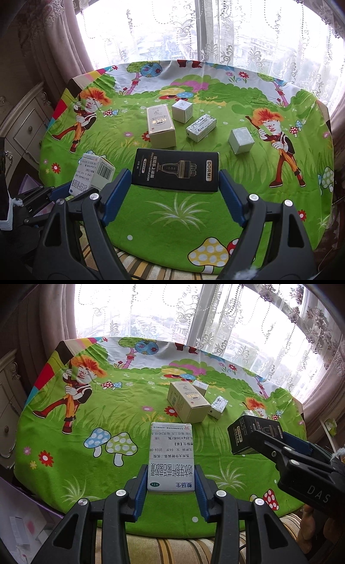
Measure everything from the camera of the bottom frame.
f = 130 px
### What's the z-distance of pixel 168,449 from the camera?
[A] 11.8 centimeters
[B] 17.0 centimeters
[A] 11.8 centimeters

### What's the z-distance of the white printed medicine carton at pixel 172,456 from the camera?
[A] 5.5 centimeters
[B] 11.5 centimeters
[B] 11.5 centimeters

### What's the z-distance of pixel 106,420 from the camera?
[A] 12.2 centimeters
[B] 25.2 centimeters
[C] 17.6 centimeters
[B] 25.2 centimeters

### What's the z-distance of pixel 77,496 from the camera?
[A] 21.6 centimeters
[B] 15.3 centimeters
[B] 15.3 centimeters

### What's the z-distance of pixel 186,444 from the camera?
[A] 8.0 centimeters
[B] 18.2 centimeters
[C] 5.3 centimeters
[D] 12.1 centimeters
[D] 12.1 centimeters

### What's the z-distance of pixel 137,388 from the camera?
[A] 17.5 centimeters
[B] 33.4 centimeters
[B] 33.4 centimeters

